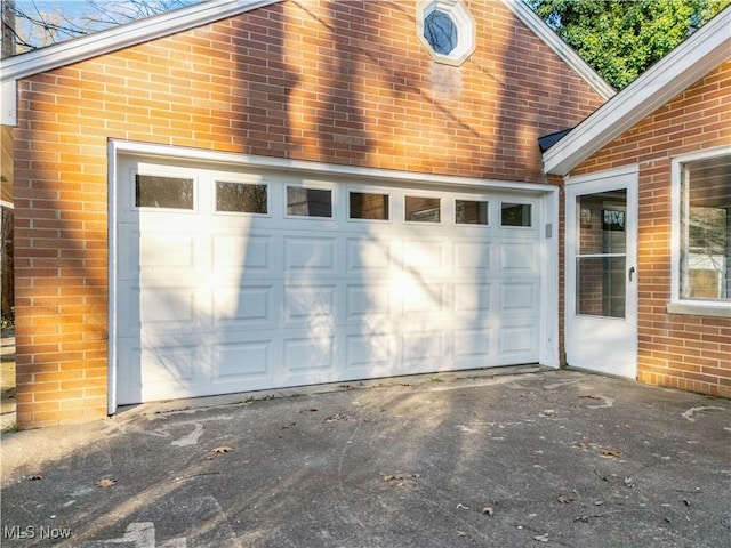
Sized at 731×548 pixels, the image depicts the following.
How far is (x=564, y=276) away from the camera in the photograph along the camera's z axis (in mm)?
6566

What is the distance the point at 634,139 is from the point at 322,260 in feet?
12.3

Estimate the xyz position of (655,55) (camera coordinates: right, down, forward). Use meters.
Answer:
(7.54, -5.69, 13.42)

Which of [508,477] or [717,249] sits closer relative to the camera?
[508,477]

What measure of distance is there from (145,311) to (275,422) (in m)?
1.63

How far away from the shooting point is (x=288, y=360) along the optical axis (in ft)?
17.6

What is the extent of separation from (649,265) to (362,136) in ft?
11.2

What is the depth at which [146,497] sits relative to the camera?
289cm

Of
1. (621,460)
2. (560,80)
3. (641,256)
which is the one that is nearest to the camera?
(621,460)

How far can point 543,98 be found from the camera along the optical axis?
6656 mm

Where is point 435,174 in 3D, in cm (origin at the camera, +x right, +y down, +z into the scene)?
(80, -114, 589)

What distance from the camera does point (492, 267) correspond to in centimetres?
642

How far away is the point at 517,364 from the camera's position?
6.61m

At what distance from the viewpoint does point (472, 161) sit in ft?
20.1

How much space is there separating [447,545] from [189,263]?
139 inches

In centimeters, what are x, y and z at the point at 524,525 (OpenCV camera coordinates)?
(79, 125, 256)

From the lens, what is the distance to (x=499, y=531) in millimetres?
2504

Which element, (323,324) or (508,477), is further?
(323,324)

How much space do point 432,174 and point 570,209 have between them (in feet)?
6.48

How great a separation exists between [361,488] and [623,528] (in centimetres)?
137

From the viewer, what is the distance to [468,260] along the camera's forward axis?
628 centimetres

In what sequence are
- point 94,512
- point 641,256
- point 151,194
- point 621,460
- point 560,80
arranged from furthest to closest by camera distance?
point 560,80 → point 641,256 → point 151,194 → point 621,460 → point 94,512

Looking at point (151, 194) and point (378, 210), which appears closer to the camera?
point (151, 194)
